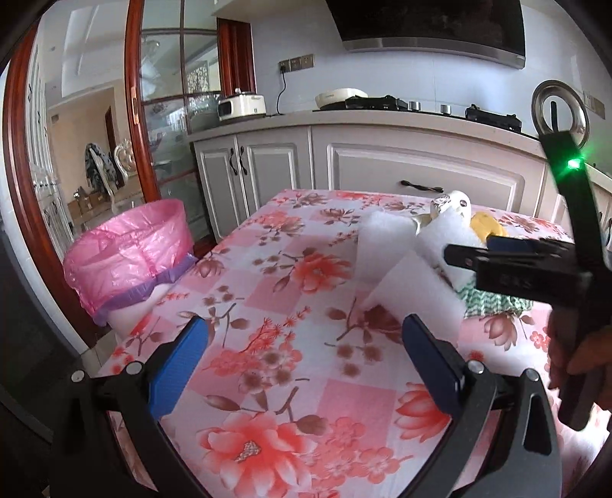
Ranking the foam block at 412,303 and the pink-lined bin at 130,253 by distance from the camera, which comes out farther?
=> The pink-lined bin
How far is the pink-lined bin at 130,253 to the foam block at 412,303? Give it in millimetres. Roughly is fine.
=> 316 millimetres
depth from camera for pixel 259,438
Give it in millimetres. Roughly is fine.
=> 129 millimetres
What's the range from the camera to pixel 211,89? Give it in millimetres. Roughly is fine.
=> 1206 millimetres
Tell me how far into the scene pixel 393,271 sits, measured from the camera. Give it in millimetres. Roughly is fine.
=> 188 millimetres
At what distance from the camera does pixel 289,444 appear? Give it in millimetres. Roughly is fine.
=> 124 millimetres
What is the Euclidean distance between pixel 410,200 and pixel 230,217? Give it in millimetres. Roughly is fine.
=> 969 millimetres
